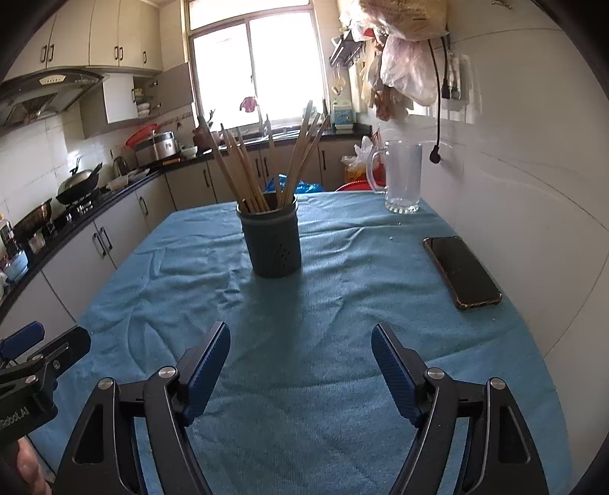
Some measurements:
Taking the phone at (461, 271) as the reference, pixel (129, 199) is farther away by 0.770 m.
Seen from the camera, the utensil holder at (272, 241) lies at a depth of 0.295 m.
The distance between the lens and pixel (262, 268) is 0.323 m.
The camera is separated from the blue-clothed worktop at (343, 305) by 0.275 m.
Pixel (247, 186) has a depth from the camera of 0.311 m.
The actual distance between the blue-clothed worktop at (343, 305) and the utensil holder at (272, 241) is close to 0.118 m.
